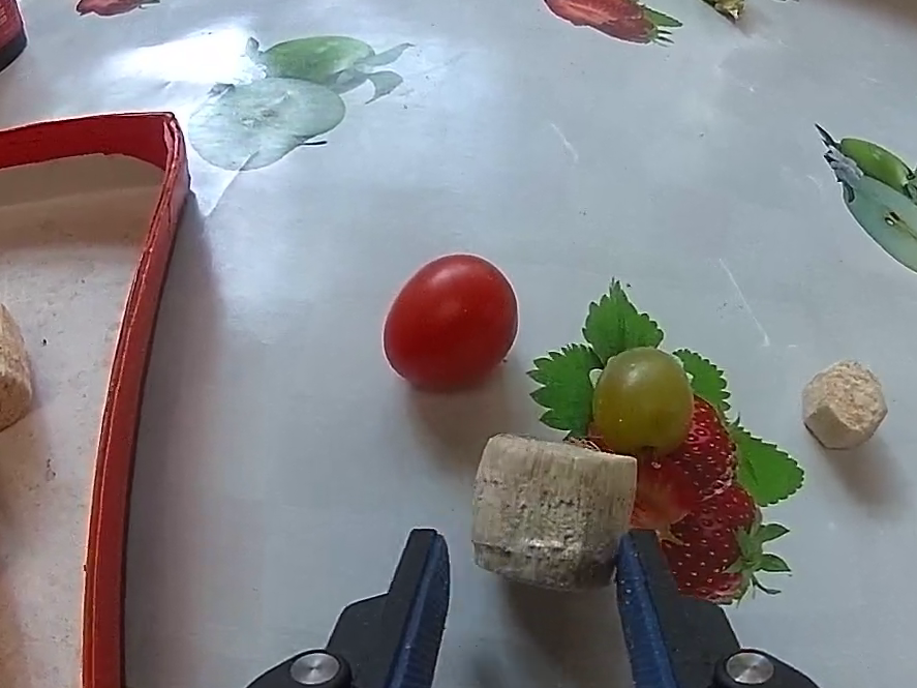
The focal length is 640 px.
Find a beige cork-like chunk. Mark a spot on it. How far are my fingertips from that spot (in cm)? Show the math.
Where the fingertips would meet: pixel (528, 548), depth ≈ 13.1 cm
Beige cork-like chunk: pixel (553, 522), depth ≈ 12.0 cm
Forward = object depth - fingertip depth = 12.0 - 13.1 = -1.1 cm
Right of the fingertips ≈ 0.5 cm
Down from the fingertips ≈ -0.8 cm
Distance = √(forward² + right² + down²) = √((-1.1)² + 0.5² + (-0.8)²) = 1.4 cm
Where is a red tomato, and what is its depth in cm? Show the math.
Location: (452, 323)
Opposite edges: (402, 378), (500, 270)
Apparent size = √((500 - 402)² + (378 - 270)²) = 146 px
Real size ≈ 3.5 cm
Depth = focal length × real size / apparent size = 640 × 3.5 / 146 = 15.3 cm
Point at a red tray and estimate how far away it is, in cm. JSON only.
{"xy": [134, 366], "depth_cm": 13.2}
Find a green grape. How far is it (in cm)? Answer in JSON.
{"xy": [643, 397], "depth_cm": 15.0}
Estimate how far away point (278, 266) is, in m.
0.18
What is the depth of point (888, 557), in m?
0.16
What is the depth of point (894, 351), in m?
0.20
